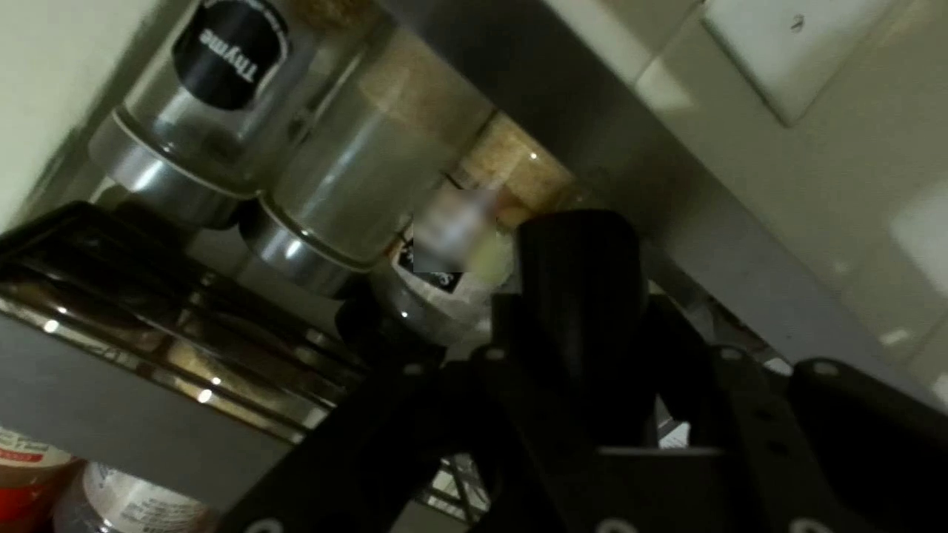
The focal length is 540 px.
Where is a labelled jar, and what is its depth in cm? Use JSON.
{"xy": [403, 119], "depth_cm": 16.1}
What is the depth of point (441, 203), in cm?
17.8
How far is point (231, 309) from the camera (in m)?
0.199
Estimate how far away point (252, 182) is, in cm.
16.5
